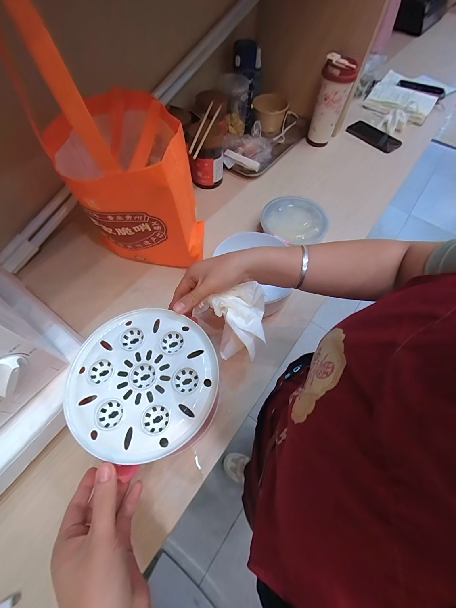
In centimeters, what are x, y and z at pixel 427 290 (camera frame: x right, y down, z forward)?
(15.8, -1.0, 20.0)

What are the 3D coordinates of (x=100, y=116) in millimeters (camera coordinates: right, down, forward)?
(-222, -326, 440)

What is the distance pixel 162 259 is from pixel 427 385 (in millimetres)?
475

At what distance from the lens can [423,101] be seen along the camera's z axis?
2.891 ft

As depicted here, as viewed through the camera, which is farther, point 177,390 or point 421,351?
point 177,390

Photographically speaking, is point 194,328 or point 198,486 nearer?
point 194,328

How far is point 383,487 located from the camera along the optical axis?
131mm

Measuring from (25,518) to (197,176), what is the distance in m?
0.710

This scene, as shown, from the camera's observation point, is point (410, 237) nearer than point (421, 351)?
No

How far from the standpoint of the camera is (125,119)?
1.464 feet

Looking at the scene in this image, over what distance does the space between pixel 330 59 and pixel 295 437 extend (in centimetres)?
84.5

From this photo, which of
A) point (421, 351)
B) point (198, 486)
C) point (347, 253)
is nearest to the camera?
point (421, 351)

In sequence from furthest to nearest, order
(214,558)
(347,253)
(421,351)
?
(214,558)
(347,253)
(421,351)

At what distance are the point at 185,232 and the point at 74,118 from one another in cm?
20.0

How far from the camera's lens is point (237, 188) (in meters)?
0.689

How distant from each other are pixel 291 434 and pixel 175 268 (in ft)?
1.387

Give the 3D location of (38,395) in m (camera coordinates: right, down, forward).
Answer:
(-0.255, 0.124, 0.341)

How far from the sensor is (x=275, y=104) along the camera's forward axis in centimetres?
81.4

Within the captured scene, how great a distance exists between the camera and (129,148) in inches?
19.52

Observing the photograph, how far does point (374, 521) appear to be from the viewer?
13.0 cm

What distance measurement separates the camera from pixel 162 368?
282 millimetres

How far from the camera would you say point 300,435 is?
7.45 inches

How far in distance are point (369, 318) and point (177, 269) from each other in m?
0.413
